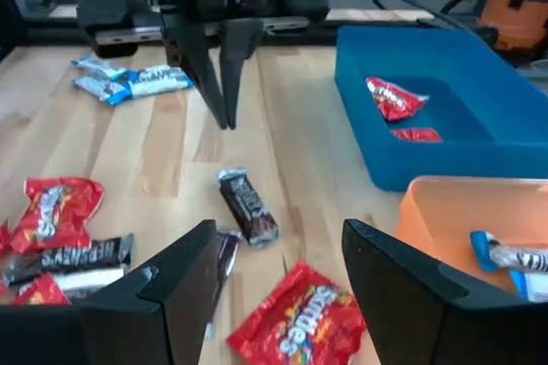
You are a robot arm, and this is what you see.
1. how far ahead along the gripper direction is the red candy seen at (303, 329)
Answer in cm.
6.9
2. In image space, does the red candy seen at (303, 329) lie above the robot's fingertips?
no
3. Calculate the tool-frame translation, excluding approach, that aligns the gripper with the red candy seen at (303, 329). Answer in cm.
1.9 to the right, 10.9 down
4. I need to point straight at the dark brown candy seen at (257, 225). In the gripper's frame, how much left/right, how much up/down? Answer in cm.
1.1 to the left, 7.3 down
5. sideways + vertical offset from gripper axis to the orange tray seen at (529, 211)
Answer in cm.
20.5 to the right, 5.9 down
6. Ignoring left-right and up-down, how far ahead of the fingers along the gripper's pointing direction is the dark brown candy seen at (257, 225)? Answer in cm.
14.4
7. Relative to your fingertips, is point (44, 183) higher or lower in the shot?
higher
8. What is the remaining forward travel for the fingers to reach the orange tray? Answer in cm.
14.0
